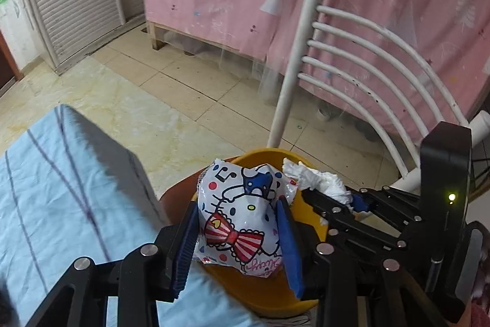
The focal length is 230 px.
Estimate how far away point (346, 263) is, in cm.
6.7
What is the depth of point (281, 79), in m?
1.126
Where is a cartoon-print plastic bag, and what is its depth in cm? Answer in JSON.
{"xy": [238, 235], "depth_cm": 11.0}
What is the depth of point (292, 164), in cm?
20.3
